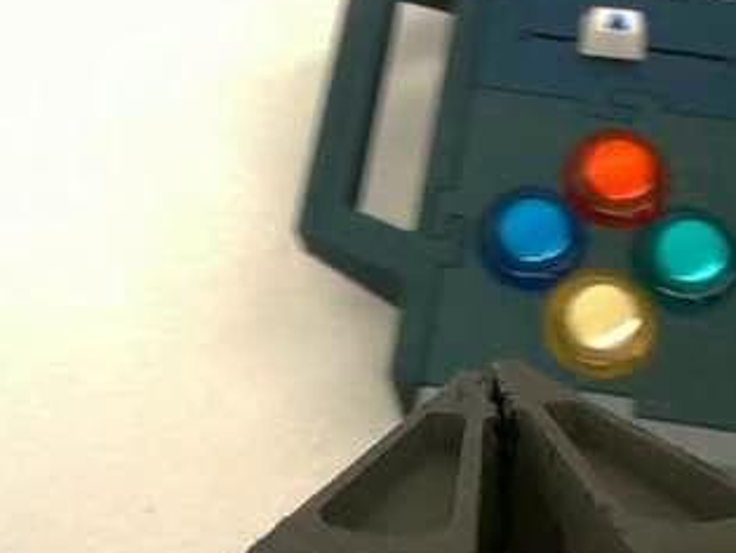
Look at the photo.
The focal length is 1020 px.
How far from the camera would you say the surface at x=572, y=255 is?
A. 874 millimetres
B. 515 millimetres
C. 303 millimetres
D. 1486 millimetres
C. 303 millimetres
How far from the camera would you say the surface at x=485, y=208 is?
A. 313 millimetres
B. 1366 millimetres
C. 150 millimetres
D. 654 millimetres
A. 313 millimetres
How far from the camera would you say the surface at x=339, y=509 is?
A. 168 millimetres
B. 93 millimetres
B. 93 millimetres
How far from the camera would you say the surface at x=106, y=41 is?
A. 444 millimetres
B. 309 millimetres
A. 444 millimetres
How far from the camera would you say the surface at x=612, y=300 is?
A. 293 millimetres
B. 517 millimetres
A. 293 millimetres
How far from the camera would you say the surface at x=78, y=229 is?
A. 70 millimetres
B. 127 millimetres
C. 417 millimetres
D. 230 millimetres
C. 417 millimetres
